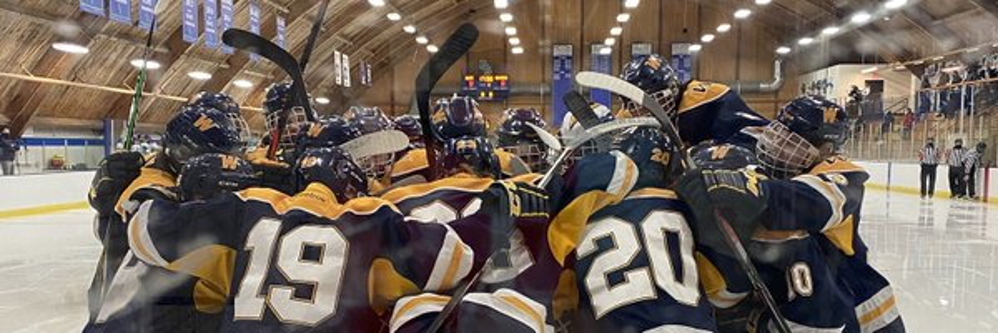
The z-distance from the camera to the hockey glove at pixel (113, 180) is 3.37 metres.
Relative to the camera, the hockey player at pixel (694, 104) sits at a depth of 3.49 metres.
